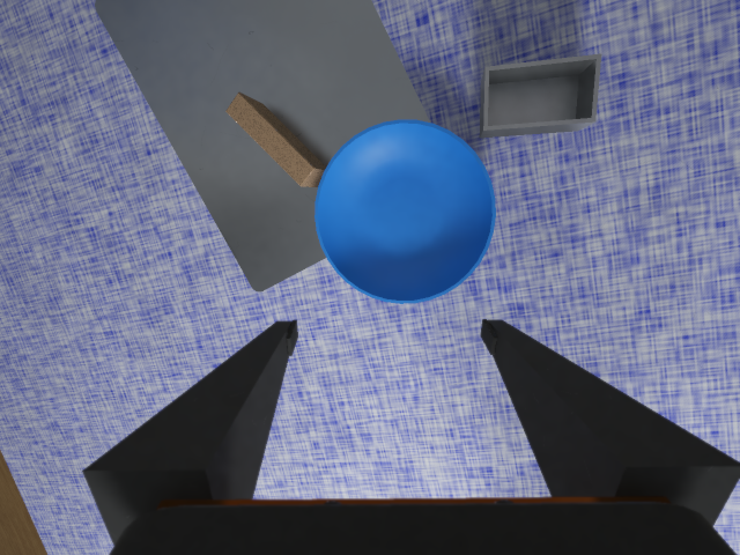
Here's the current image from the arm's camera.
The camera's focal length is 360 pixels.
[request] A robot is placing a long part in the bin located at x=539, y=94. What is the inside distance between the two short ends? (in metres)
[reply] 0.08 meters
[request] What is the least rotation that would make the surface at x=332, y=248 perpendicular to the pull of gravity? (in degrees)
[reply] 51°
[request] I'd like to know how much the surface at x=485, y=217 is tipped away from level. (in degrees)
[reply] 51°
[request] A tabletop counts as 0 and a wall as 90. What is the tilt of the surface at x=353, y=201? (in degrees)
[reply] 25°
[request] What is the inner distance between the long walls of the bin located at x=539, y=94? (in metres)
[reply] 0.04 meters
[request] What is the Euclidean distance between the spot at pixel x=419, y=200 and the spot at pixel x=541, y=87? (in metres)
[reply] 0.14 meters
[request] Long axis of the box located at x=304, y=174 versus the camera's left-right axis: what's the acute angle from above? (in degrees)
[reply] 44°
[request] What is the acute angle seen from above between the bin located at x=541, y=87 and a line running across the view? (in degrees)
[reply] 2°
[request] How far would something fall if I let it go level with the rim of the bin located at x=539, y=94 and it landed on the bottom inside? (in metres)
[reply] 0.04 meters
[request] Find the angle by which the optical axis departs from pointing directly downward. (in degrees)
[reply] 18°
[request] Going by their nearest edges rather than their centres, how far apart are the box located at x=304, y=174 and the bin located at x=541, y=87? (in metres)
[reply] 0.14 meters
